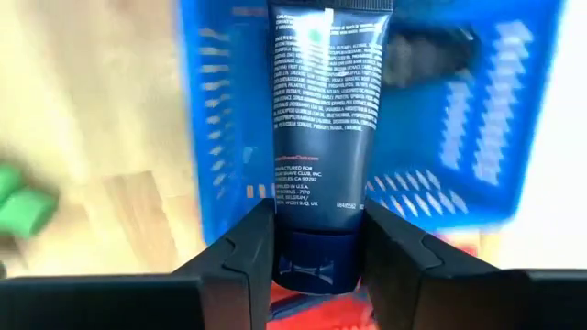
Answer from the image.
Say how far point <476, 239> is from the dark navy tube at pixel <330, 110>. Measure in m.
0.214
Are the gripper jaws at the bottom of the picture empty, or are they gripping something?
The jaws are gripping a tube.
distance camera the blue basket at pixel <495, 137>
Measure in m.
0.153
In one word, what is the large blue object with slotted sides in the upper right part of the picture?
Basket
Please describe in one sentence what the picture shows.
A black gripper holds a dark navy tube with printed text in front of a blurred blue plastic basket.
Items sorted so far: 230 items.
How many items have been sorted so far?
So far, 230 items have been sorted.
